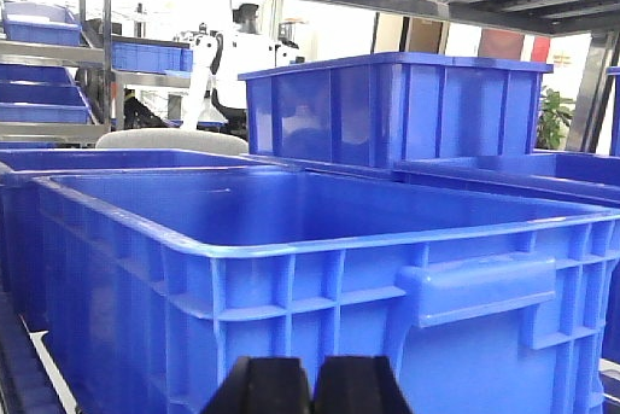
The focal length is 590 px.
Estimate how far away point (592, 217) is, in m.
0.370
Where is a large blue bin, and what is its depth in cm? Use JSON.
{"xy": [378, 110], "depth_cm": 82.3}
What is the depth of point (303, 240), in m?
0.732
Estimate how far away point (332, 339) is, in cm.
28.1
